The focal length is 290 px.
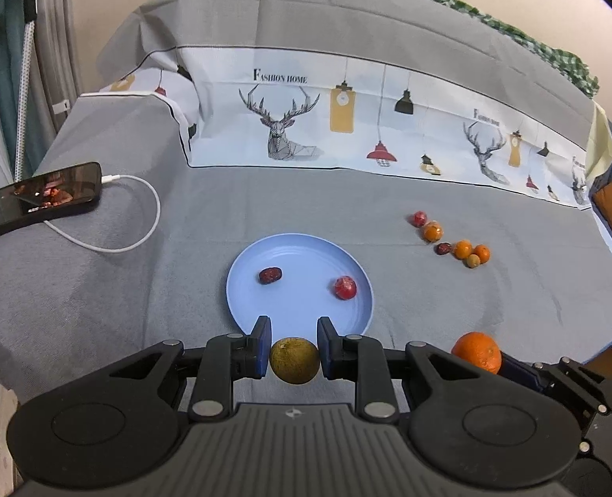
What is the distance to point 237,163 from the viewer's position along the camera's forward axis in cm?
58.5

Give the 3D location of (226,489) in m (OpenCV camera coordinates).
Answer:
(-0.013, 0.041, 0.035)

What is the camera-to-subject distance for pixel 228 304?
34.4 centimetres

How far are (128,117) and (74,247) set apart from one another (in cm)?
24.8

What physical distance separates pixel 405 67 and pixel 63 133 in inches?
29.43

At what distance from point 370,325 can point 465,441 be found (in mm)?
356

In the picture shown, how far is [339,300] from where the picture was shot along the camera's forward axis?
1.316ft

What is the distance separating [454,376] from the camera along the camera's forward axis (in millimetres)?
76

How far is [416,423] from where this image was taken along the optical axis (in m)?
0.05

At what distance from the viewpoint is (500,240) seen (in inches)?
21.99

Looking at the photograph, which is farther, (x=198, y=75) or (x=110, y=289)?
(x=198, y=75)

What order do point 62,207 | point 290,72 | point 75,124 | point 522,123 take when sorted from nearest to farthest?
point 62,207 → point 75,124 → point 290,72 → point 522,123

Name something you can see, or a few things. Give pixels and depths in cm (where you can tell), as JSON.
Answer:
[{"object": "white cable", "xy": [158, 208]}, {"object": "dark red date", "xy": [270, 274], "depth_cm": 39.6}, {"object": "phone", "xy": [44, 197]}, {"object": "blue plate", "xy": [304, 245], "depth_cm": 44.6}, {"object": "brownish-green round fruit", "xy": [295, 359], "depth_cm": 12.0}, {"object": "printed backrest cloth", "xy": [344, 119], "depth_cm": 65.6}]

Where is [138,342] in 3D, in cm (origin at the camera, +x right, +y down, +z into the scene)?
(-19.1, 10.8, 28.3)

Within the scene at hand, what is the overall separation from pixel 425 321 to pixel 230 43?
673 mm

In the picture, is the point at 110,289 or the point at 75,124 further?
the point at 75,124

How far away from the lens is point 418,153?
699 mm

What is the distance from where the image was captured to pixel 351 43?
561 mm
